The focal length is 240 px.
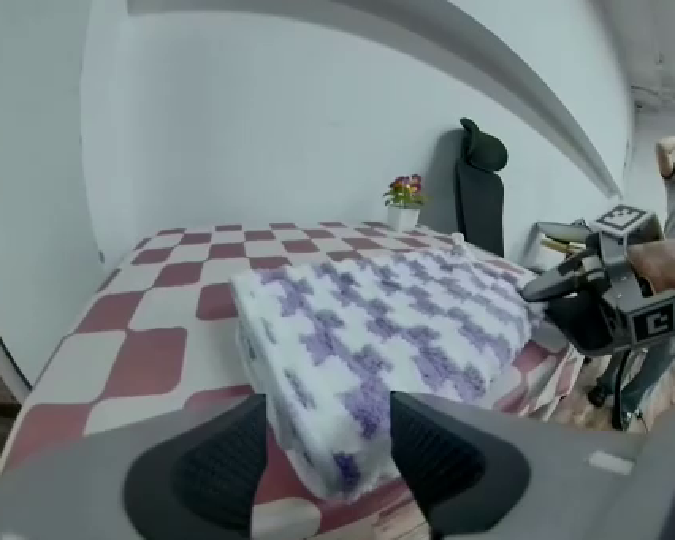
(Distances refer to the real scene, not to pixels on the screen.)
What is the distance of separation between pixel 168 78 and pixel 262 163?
326 millimetres

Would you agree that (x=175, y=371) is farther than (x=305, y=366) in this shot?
Yes

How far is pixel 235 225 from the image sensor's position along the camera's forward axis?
0.582 m

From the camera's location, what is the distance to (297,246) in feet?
1.527

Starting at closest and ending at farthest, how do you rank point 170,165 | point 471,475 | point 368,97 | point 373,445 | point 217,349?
point 471,475
point 373,445
point 217,349
point 170,165
point 368,97

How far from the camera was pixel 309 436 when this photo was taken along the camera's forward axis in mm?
100

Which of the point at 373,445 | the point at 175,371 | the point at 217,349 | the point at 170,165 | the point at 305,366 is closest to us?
the point at 373,445

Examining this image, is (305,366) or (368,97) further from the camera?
(368,97)

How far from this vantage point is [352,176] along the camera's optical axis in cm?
71.3

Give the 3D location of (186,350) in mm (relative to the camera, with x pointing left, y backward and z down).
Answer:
(131, -181, 70)

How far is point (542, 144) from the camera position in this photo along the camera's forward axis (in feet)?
3.508

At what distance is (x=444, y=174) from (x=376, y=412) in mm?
945

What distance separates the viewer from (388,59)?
0.601 meters

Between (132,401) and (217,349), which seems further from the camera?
(217,349)

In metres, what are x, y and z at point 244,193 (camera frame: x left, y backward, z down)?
(0.248, -0.606, -0.206)

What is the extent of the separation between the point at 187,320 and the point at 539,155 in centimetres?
174.0

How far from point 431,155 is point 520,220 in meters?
0.848

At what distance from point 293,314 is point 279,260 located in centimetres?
22.4

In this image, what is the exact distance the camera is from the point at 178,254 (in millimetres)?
380

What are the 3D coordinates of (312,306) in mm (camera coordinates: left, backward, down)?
(20, -197, 30)

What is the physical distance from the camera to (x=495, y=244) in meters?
0.885

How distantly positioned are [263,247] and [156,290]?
21.3 centimetres

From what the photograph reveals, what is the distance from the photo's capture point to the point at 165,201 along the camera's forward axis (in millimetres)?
527
